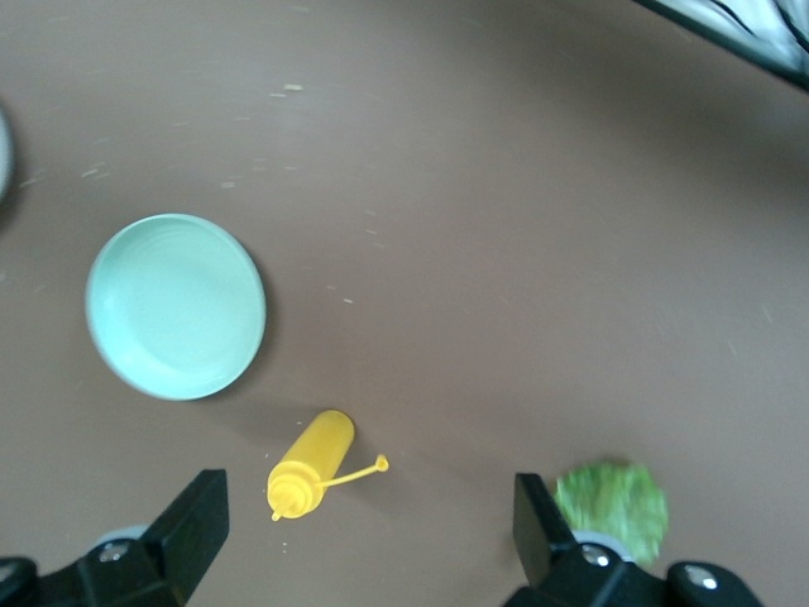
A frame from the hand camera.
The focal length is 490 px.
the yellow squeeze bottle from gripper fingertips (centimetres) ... 25.6
